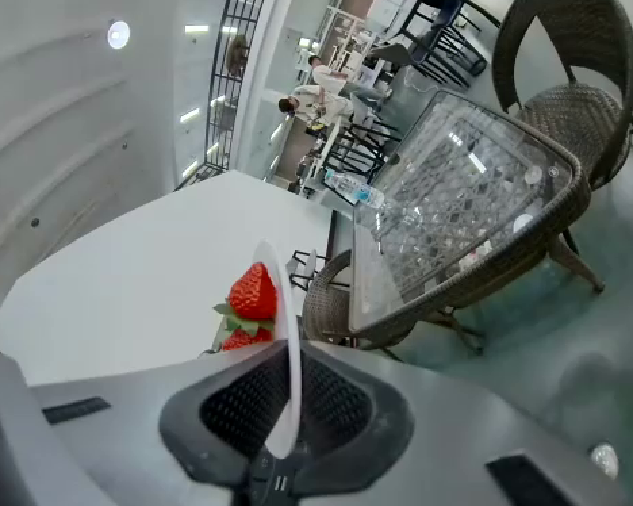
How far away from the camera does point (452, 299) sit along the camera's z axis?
0.340 m

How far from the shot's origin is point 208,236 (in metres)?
2.068

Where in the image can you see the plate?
(283, 319)

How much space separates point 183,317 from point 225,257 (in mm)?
743

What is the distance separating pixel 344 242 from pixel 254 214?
131.5cm

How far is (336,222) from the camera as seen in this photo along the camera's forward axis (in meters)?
3.158

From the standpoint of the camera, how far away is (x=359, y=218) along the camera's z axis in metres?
0.817

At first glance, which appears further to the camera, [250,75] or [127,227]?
[250,75]

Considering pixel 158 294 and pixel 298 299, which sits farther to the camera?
pixel 298 299

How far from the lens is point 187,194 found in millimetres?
2256

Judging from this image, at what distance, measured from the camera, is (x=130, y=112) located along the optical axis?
271.1cm

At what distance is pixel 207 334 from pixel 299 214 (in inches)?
77.98

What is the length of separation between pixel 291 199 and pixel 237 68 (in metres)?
3.096

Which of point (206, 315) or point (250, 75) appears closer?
point (206, 315)

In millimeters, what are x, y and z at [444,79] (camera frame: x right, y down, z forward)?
(1216, -1541, 1344)

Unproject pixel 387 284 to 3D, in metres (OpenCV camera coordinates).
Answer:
(0.176, 0.080, 0.501)

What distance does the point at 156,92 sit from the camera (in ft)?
9.488

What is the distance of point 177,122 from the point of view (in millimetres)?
4056
